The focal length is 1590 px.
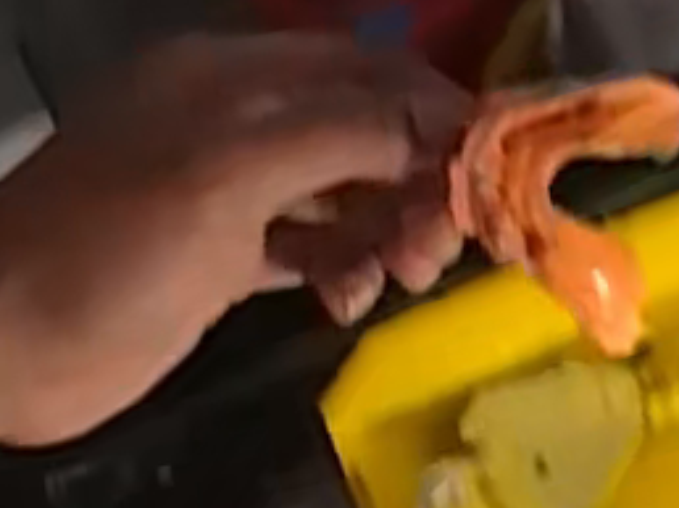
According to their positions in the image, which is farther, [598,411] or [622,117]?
[598,411]

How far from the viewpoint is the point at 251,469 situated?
51.2cm

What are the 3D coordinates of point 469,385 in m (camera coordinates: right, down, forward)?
(0.039, 0.039, 0.474)

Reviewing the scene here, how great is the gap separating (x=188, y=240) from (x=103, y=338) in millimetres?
31

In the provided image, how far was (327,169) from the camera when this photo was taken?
1.190 feet

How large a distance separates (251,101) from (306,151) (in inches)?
0.88

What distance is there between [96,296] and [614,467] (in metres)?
0.20

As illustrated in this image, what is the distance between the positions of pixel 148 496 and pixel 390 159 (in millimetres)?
190

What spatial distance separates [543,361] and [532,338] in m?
0.01

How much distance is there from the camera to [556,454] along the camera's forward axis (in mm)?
482

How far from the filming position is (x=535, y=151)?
1.205 ft

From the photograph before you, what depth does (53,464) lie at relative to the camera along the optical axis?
20.37 inches

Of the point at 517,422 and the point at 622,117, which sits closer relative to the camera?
the point at 622,117

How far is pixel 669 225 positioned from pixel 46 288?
181 millimetres

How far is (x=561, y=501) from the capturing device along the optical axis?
485 millimetres

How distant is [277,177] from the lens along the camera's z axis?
0.36m

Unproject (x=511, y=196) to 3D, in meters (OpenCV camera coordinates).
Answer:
(0.040, -0.013, 0.367)

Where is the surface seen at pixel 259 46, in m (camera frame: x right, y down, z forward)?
(-0.019, -0.050, 0.386)

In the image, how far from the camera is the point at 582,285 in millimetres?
370

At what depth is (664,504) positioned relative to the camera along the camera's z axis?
480 mm
